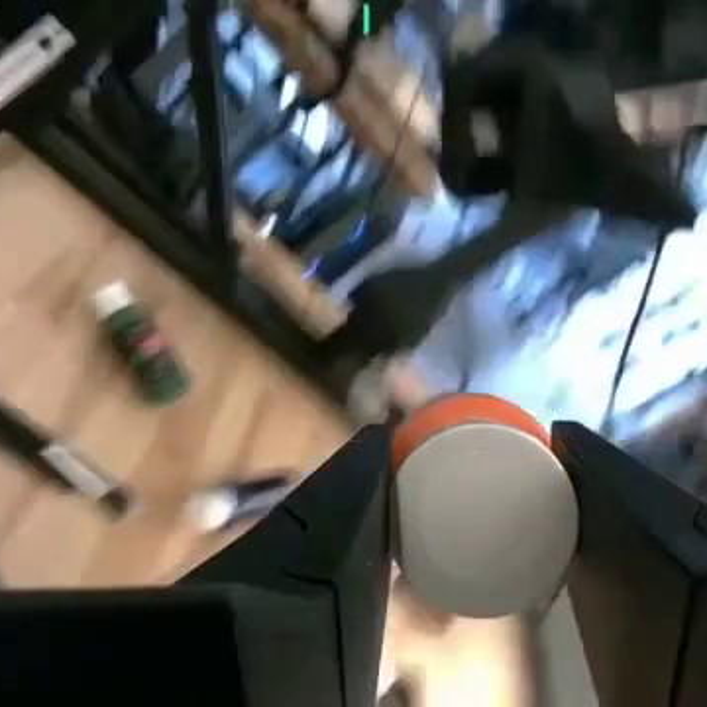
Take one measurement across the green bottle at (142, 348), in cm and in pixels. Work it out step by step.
Real span ~ 10.3 cm
Edges: (105, 284), (173, 400)
Span in the image = sqrt((173 - 105)**2 + (400 - 284)**2) = 134 px
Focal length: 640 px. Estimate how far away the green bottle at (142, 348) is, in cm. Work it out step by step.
Distance = focal length * real span / span in the image = 640 * 10.3 / 134 = 49.2 cm
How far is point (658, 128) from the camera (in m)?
0.259
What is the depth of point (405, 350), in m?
0.657
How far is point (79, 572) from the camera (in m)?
0.375
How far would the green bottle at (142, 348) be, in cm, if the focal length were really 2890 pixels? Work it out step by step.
Distance = focal length * real span / span in the image = 2890 * 10.3 / 134 = 222.1 cm
